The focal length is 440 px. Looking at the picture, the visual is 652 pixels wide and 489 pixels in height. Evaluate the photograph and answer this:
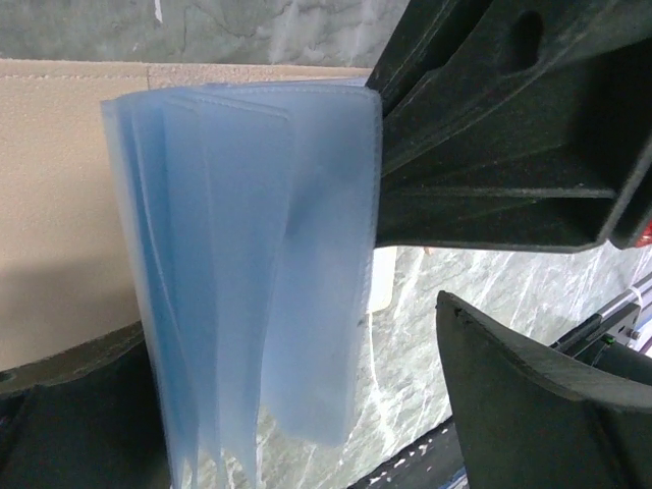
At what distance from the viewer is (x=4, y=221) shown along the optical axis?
11.2 centimetres

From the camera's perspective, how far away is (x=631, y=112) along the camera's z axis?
78 mm

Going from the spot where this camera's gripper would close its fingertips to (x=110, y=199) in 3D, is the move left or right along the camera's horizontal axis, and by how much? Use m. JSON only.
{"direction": "left", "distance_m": 0.059}

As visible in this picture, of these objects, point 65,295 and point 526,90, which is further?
point 65,295

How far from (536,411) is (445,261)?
16.5 centimetres

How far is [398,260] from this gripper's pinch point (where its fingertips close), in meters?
0.071

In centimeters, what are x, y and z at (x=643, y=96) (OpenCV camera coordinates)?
(5.5, -2.6, 7.4)

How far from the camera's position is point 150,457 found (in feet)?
0.343

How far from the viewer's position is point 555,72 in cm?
7.9

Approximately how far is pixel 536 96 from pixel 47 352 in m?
0.143

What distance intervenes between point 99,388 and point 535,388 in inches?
3.07

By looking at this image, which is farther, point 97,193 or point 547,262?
point 547,262

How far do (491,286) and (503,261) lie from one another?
18mm

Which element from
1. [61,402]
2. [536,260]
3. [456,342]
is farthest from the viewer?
[536,260]

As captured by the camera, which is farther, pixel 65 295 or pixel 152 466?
pixel 65 295

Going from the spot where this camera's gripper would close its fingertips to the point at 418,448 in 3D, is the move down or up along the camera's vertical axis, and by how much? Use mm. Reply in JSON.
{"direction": "down", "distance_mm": 115}

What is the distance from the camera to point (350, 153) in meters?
0.096

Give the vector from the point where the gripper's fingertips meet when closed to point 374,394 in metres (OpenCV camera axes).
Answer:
(0.028, 0.062, 0.085)

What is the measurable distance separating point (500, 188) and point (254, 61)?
0.281 feet

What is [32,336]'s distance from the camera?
0.125m

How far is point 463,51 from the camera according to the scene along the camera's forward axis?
76mm

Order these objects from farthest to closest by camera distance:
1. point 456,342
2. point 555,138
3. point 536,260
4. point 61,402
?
point 536,260 > point 456,342 > point 555,138 > point 61,402

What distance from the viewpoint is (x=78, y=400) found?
0.076 metres

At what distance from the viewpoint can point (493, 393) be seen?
9.2 cm

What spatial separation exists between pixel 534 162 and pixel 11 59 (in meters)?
0.122

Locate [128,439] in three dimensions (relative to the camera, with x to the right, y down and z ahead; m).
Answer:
(-0.042, 0.041, 0.094)

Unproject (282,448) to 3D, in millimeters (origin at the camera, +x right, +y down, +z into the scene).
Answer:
(-20, 95, 204)
